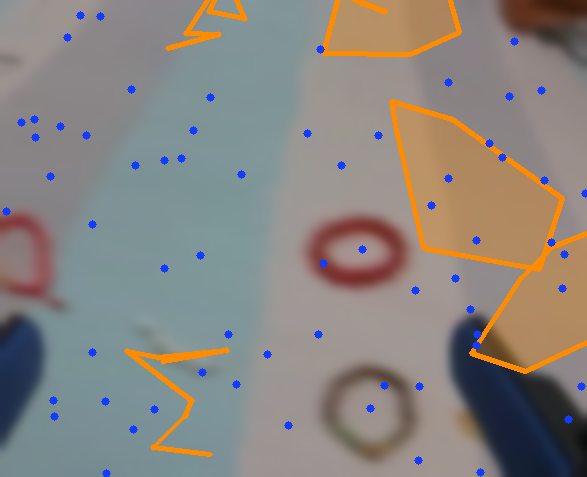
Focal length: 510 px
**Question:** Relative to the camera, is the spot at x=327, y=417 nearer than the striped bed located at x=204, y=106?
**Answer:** yes

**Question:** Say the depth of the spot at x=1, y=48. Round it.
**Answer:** around 52 centimeters

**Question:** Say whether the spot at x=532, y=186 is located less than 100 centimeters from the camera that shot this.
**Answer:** yes

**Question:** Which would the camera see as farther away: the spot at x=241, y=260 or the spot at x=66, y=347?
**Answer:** the spot at x=241, y=260

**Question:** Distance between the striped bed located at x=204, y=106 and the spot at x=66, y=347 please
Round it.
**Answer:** around 29 centimeters

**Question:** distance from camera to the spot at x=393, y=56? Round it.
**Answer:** around 62 centimeters

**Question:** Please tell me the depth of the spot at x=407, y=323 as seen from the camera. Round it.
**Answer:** around 35 centimeters

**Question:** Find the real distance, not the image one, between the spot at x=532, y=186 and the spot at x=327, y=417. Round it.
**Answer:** around 33 centimeters

